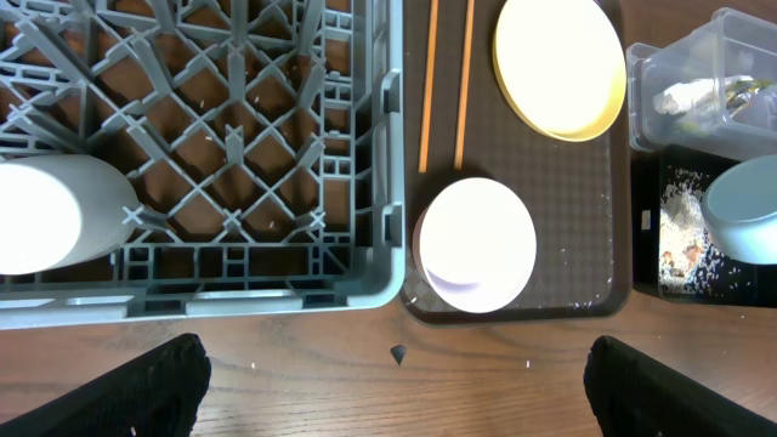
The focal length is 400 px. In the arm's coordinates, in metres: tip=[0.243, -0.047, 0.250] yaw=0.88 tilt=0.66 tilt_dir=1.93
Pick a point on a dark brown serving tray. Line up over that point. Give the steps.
Dark brown serving tray: pixel (567, 176)
Where the gripper would land: (295, 297)
Offset right in the image ~ 0.313 m
Offset up in the image ~ 0.122 m
Image right, in the arm's axes = (cos(yaw), sin(yaw)) = (cos(0.88), sin(0.88)) = (0.637, 0.771)
Image up, in the arm's axes = (-sin(yaw), cos(yaw)) = (-0.771, 0.637)
Move = offset right * image right + offset up * image up = 0.313 * (0.637, 0.771) + 0.122 * (-0.771, 0.637) = (0.105, 0.319) m
Goal = tip + move = (0.243, -0.047) + (0.105, 0.319) = (0.348, 0.272) m
Length of the move = sqrt(0.105**2 + 0.319**2) = 0.336 m
Already lined up (within 0.02 m)? 0.336 >= 0.02, so no
